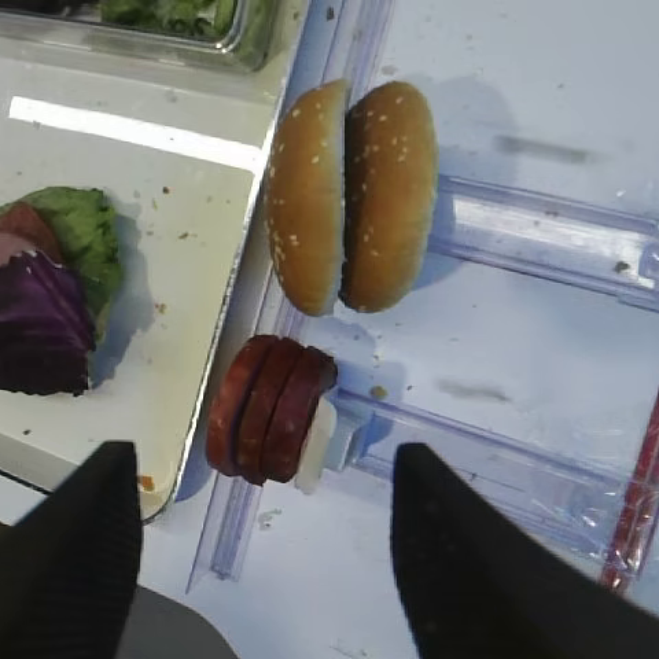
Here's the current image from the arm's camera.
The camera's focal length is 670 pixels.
What is the Euclidean distance from the gripper fingertips to the red strip? (in centimeters)

approx. 23.3 cm

